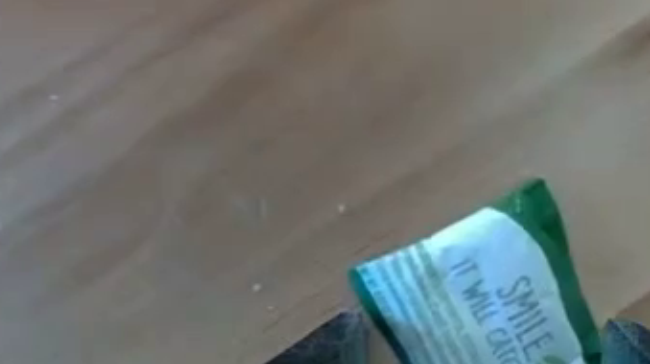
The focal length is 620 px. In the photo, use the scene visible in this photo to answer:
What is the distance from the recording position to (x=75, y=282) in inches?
4.11

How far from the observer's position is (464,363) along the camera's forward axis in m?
0.101

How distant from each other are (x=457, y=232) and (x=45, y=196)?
64 mm

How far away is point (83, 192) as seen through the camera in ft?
0.341

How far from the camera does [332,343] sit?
94 millimetres

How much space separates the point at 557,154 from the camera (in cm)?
10.3

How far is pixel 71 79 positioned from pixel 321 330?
0.176 feet

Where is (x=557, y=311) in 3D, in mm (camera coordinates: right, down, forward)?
(40, 22, 100)

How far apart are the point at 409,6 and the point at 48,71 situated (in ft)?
0.183

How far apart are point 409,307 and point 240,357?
29 millimetres

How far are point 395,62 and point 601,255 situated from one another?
0.049 metres

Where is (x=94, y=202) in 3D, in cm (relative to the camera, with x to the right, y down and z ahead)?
(-3.5, 0.3, 10.4)

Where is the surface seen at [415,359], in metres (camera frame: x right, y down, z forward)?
(0.015, 0.030, 0.102)

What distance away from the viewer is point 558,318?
3.94 inches

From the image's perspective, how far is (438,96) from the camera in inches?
4.04

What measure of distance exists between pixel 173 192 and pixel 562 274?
0.065m

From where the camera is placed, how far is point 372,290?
0.335ft

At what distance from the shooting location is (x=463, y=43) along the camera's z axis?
4.03 inches
